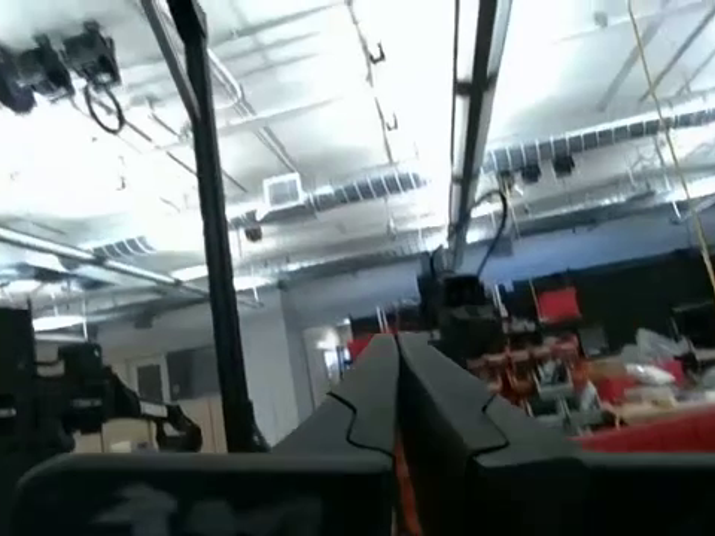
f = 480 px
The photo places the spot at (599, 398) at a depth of 7.0 ft.
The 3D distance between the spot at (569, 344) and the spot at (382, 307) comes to 7.8 ft.
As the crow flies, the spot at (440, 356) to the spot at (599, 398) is 7.8 ft.
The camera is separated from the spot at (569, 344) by 7.1 ft.
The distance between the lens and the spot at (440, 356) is 0.3 ft.
